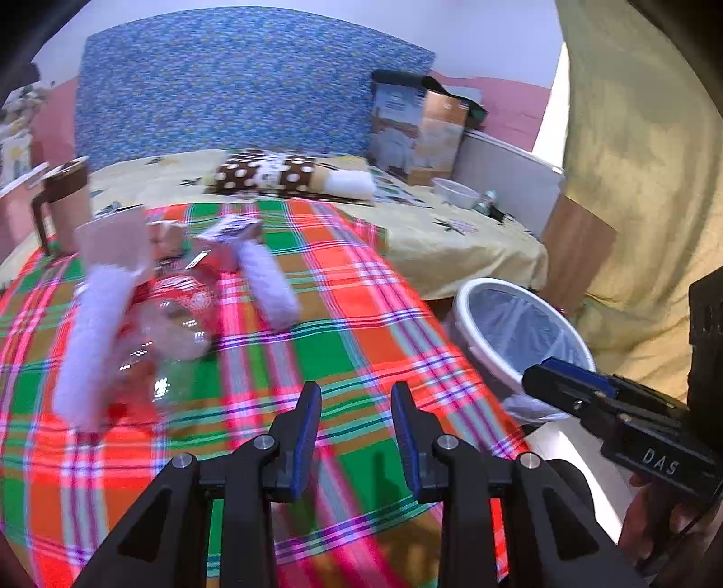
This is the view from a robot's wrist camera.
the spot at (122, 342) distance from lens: 12.9 centimetres
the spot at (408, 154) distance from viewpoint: 112.4 centimetres
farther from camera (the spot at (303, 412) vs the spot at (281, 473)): the spot at (303, 412)
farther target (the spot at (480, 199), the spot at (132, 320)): the spot at (480, 199)
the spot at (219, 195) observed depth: 66.5 centimetres
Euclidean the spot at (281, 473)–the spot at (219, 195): 80.4 centimetres
